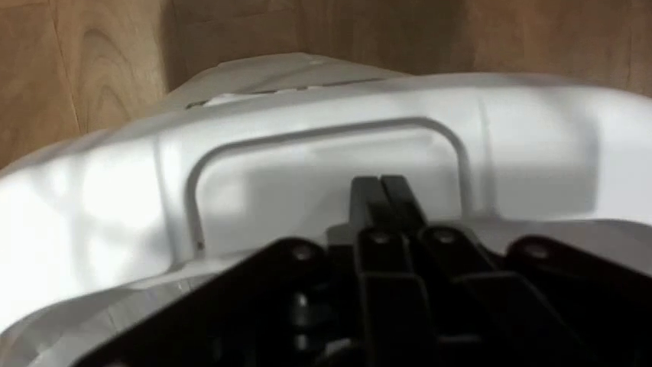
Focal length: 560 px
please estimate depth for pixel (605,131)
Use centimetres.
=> 18.6 cm, roughly.
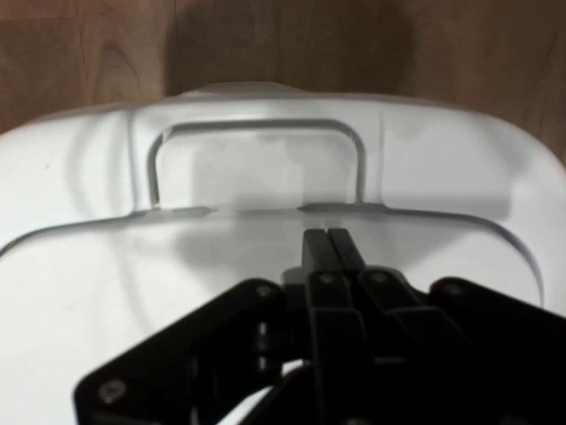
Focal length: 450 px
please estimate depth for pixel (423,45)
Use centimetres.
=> 74.9 cm, roughly.
